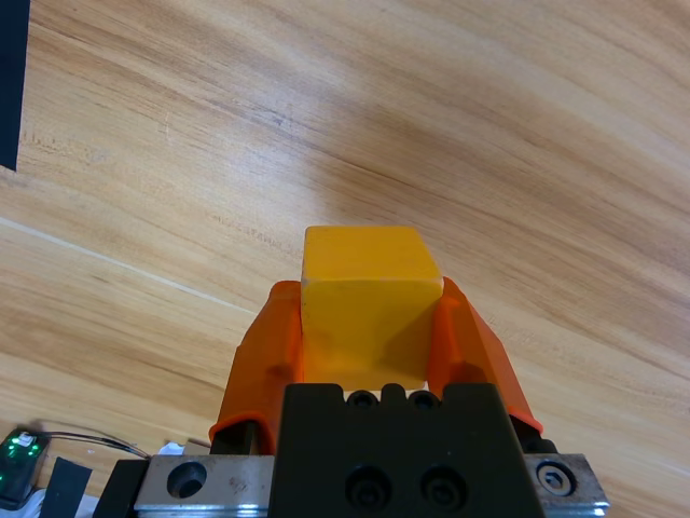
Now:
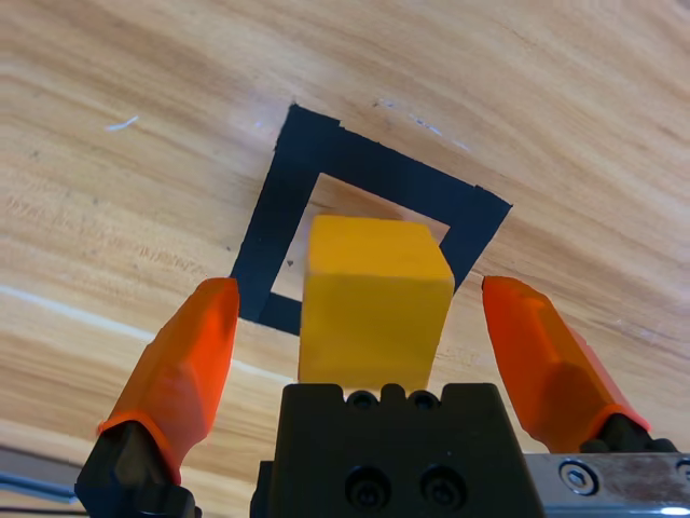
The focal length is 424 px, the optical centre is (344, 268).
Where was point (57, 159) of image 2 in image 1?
out of view
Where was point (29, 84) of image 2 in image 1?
out of view
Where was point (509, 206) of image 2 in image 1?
out of view
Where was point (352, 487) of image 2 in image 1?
on the gripper
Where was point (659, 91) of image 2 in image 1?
out of view
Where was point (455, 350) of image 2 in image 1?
[62, 140]
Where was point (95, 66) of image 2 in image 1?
out of view
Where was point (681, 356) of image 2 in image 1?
[335, 156]
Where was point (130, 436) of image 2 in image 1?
on the gripper
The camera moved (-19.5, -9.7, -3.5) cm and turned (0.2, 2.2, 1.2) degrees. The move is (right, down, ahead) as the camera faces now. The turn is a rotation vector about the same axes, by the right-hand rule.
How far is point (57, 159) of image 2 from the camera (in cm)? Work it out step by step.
Match in image 1: out of view, so can't triangulate
Depth by eye ≈ 17.1 cm
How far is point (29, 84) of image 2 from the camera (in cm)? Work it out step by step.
Match in image 1: out of view, so can't triangulate
Depth by eye ≈ 15.8 cm
